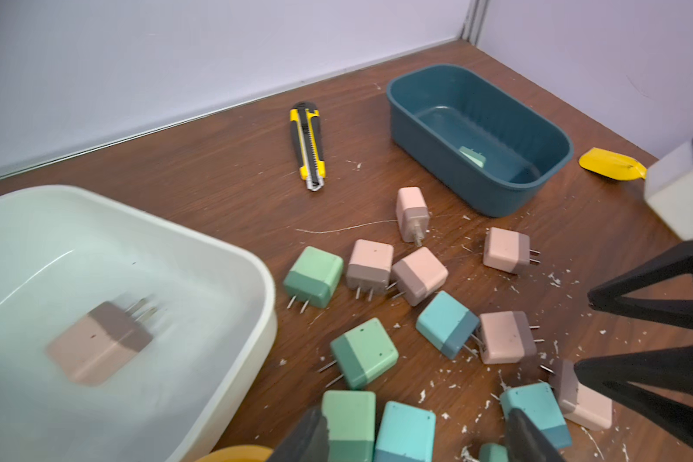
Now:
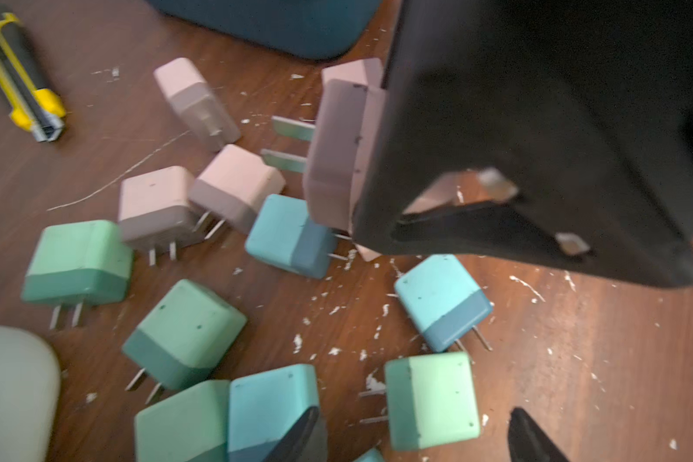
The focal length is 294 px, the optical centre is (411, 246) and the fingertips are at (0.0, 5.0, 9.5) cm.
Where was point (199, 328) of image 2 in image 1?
[380, 355]
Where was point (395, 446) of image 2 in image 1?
out of view
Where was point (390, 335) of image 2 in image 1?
[486, 425]
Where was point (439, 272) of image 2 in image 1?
[540, 398]
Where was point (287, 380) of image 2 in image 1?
[425, 419]
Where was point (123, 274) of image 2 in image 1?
[332, 292]
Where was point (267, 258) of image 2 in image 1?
[429, 331]
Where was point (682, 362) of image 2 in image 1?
out of view
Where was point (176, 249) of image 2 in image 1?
[371, 295]
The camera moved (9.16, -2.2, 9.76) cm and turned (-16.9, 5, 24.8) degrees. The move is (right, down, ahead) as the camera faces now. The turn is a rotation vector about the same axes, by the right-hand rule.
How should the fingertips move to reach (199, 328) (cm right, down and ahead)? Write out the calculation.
Same point in image 1: (380, 355)
Lens distortion: small
Without the rotation = (380, 355) rotated by (16.9, -5, -24.8) degrees = (385, 275)
Disparity in x = 385 - 199 = 186 px
Pixels from centre = 385 - 411 = -26 px
Depth = (focal length * move right - pixels from centre * move ahead) / disparity = (294 * 9.16 - (-26) * 9.76) / 186 = (2693.04 - (-253.76)) / 186 = 2946.8 / 186 = 15.8 cm
Right of the camera ≈ -11.4 cm
Down from the camera ≈ 4.1 cm
From the fingertips = (right, down, depth) - fingertips = (-11.4, 4.1, 15.8) - (0.0, 5.0, 9.5) = (-11.4, -0.9, 6.3) cm
Between the fingers? no
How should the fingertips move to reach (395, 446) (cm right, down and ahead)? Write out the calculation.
Same point in image 1: out of view, so can't triangulate
Depth by eye ≈ 14.4 cm
Right of the camera ≈ -0.8 cm
Down from the camera ≈ 9.1 cm
From the fingertips = (right, down, depth) - fingertips = (-0.8, 9.1, 14.4) - (0.0, 5.0, 9.5) = (-0.8, 4.1, 4.9) cm
Between the fingers? no
